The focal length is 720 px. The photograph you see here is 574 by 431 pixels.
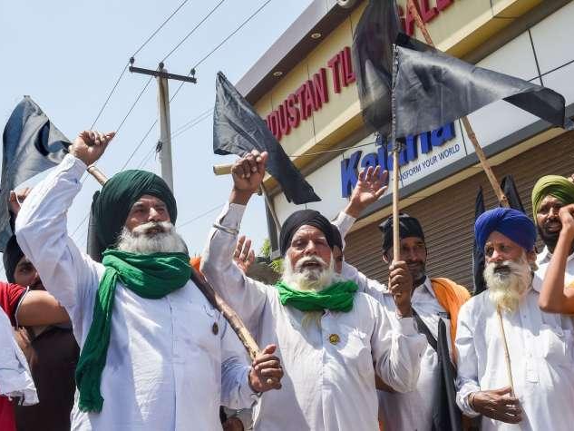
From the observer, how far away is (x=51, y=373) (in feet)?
12.1

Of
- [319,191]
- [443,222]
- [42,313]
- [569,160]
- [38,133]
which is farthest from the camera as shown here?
[319,191]

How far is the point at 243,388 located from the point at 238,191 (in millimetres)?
898

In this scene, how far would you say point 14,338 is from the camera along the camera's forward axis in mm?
3275

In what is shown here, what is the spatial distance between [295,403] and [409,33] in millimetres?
7673

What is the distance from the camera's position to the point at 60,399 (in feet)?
12.1

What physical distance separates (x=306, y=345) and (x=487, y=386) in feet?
3.12

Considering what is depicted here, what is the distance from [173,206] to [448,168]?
6559 millimetres

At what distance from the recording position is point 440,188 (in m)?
9.88

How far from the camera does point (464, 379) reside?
374 centimetres

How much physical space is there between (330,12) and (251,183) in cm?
869

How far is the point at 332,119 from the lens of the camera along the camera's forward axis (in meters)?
11.9

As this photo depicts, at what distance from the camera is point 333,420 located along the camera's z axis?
331 centimetres

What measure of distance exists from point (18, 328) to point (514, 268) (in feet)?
8.59

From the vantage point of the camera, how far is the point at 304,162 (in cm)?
1305

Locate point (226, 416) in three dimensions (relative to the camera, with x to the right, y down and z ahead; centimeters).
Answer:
(-32, 106, 379)

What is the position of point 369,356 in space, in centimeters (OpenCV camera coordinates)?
(40, 69, 352)

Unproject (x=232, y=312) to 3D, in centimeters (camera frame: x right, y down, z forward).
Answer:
(-24, 43, 319)

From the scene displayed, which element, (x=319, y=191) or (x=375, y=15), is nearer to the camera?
(x=375, y=15)

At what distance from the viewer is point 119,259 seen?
3.05 m

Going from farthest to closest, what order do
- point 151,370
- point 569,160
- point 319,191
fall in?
point 319,191, point 569,160, point 151,370

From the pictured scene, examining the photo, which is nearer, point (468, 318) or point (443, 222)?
point (468, 318)
